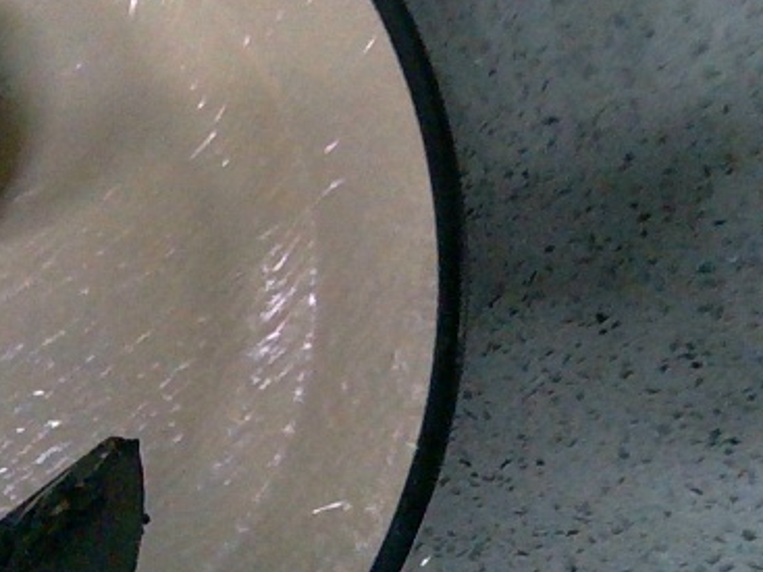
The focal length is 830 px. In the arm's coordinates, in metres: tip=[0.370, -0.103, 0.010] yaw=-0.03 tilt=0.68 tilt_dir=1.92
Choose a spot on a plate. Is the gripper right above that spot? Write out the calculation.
Plate: at (206, 271)
Where the gripper would land: (528, 427)
Gap right in the picture ≈ -0.066 m
Gap up in the picture ≈ 0.031 m
Picture right, in the arm's axes = (cos(yaw), sin(yaw)) = (cos(-0.03), sin(-0.03)) = (1.000, -0.030)
Picture up, in the arm's axes = (-sin(yaw), cos(yaw)) = (0.030, 1.000)
Move = gap right * picture right + gap up * picture up = -0.066 * (1.000, -0.030) + 0.031 * (0.030, 1.000) = (-0.065, 0.033) m
Goal = tip + move = (0.370, -0.103) + (-0.065, 0.033) = (0.305, -0.070) m
Length of the move = sqrt((-0.065)^2 + 0.033^2) = 0.073 m
Lined up (within 0.02 m)? 0.073 >= 0.02, so no
